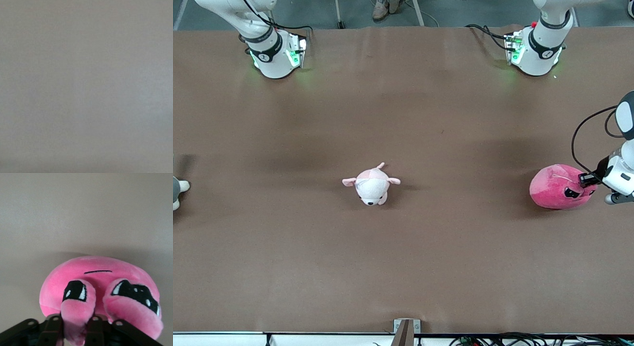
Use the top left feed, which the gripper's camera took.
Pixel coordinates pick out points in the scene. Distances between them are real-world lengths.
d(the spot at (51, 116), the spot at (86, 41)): 16.3 centimeters.
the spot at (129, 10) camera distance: 62.4 centimeters.
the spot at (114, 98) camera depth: 61.0 centimeters.
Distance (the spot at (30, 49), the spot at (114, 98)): 19.2 centimeters.
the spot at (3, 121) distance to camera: 64.2 centimeters.
